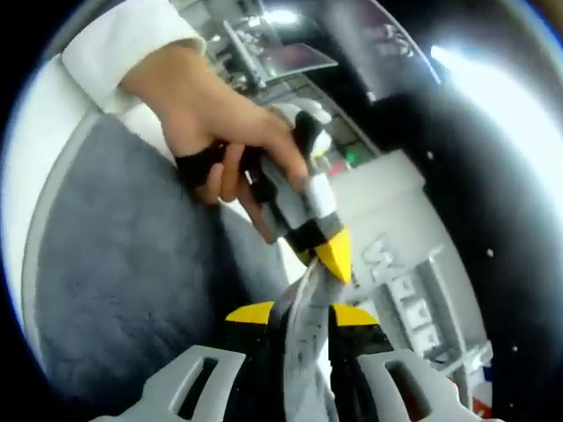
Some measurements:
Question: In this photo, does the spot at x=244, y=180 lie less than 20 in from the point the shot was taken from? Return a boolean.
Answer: true

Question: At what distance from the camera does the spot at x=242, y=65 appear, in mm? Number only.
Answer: 452

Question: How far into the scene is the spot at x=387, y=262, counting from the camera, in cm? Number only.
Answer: 220.5

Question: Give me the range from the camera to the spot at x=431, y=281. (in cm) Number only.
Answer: 165.4

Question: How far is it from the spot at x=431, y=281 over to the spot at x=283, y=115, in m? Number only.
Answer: 2.476

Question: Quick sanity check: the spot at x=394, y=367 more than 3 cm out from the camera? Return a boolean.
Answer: true

